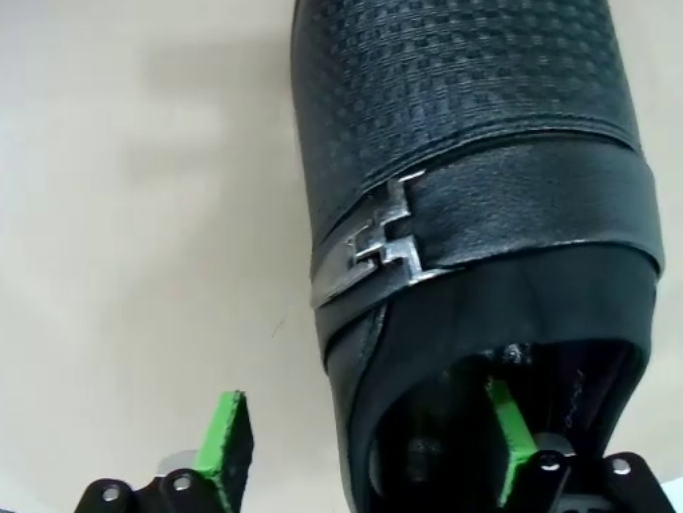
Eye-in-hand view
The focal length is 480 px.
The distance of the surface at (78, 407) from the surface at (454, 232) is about 18.5 centimetres.
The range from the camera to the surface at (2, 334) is 17.3 centimetres.
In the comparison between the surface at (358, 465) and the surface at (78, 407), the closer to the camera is the surface at (358, 465).
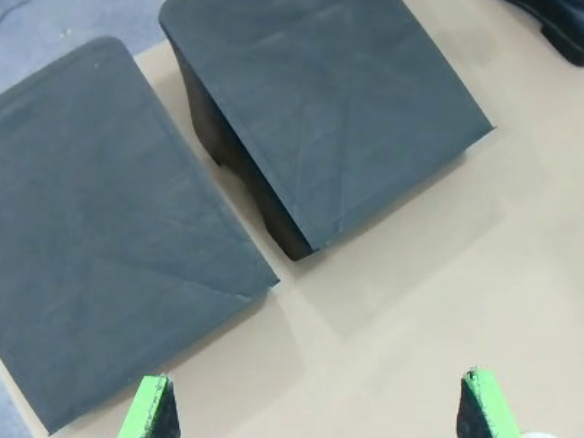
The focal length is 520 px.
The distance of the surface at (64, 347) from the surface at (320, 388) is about 20.8 centimetres.
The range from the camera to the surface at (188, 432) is 39.5 centimetres.
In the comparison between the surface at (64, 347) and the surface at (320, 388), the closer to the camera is the surface at (64, 347).
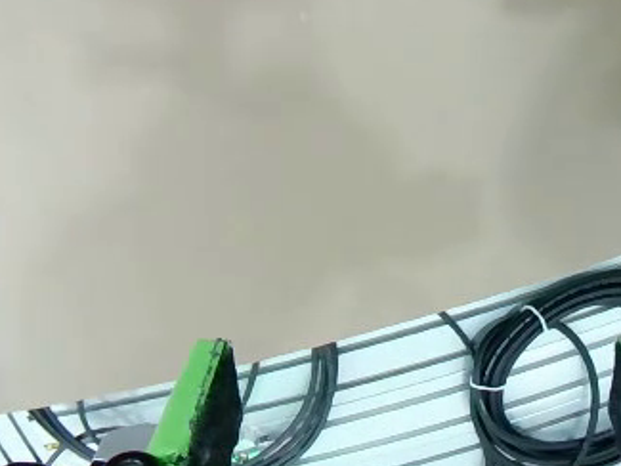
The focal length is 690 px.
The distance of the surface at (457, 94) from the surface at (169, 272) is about 14.4 centimetres.
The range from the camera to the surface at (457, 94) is 26.8 centimetres.
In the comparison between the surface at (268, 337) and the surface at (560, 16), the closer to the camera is the surface at (560, 16).
